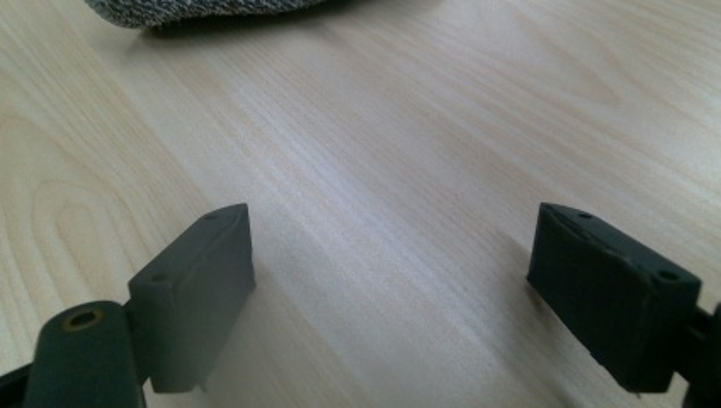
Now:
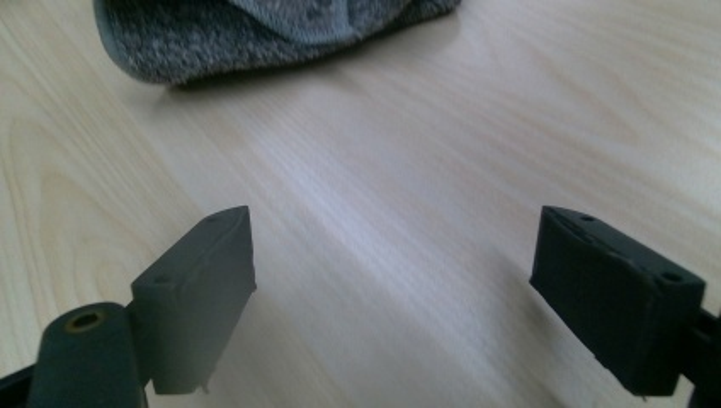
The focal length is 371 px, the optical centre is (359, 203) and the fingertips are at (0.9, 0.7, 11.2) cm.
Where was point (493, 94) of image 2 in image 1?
[479, 53]
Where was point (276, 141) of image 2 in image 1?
[256, 90]
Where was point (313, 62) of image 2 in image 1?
[297, 12]
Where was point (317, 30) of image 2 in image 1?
out of view
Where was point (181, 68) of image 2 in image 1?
[155, 8]
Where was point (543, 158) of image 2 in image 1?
[527, 116]
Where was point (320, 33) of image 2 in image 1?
out of view
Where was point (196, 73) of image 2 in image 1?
[172, 15]
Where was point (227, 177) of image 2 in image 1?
[202, 124]
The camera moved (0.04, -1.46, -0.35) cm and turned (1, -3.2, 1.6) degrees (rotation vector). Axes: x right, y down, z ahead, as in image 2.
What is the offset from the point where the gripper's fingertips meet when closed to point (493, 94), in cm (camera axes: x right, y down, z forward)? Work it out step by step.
In image 1: (479, 53)
Lens distortion: small
Without the rotation = (479, 53) rotated by (-1, 3.2, -1.6) degrees = (497, 54)
Shift in y = 54 − 94 = -40 px
Pixels from centre = 54 − 203 = -149 px
Depth = (focal length × move down − pixels from centre × move ahead) ÷ shift = (371 × (-1.46) − (-149) × (-0.35)) ÷ (-40) = (-541.66 − 52.15) ÷ (-40) = -593.81 ÷ (-40) = 14.8 cm
Right of the camera = (x − centre x) × depth ÷ focal length = (493 − 359) × 14.8 ÷ 371 = 5.3 cm
Down from the camera = (y − centre y) × depth ÷ focal length = (94 − 203) × 14.8 ÷ 371 = -4.3 cm
Offset = (right, down, depth) − fingertips = (5.3, -4.3, 14.8) − (0.9, 0.7, 11.2) = (4.4, -5.0, 3.6) cm
Is that point where the fingertips would close? no
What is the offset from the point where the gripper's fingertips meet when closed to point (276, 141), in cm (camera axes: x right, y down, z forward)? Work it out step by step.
In image 1: (256, 90)
Lens distortion: small
Without the rotation = (256, 90) rotated by (-1, 3.2, -1.6) degrees = (276, 101)
Shift in y = 101 − 141 = -40 px
Pixels from centre = 101 − 203 = -102 px
Depth = (focal length × move down − pixels from centre × move ahead) ÷ shift = (371 × (-1.46) − (-102) × (-0.35)) ÷ (-40) = (-541.66 − 35.7) ÷ (-40) = -577.36 ÷ (-40) = 14.4 cm
Right of the camera = (x − centre x) × depth ÷ focal length = (276 − 359) × 14.4 ÷ 371 = -3.2 cm
Down from the camera = (y − centre y) × depth ÷ focal length = (141 − 203) × 14.4 ÷ 371 = -2.4 cm
Offset = (right, down, depth) − fingertips = (-3.2, -2.4, 14.4) − (0.9, 0.7, 11.2) = (-4.1, -3.1, 3.2) cm
Is that point where the fingertips would close? no
